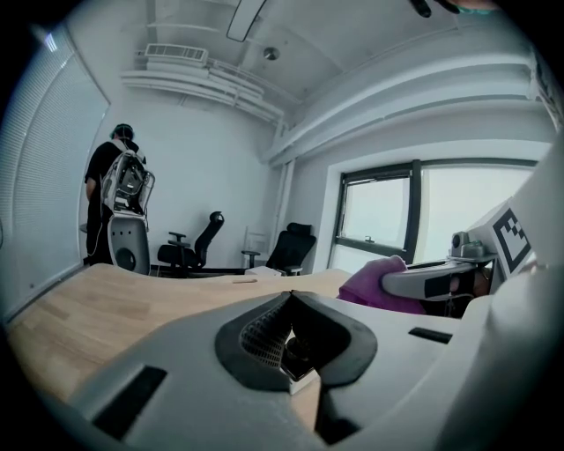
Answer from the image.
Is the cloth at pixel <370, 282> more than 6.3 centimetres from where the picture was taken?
yes

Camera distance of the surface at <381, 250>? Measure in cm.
around 115.8 centimetres

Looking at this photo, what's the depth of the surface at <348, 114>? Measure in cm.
around 92.7 centimetres

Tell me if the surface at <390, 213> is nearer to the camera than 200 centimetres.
yes

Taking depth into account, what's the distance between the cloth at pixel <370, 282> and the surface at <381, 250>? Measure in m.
around 1.334 metres

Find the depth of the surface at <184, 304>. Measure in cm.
around 30.1 centimetres

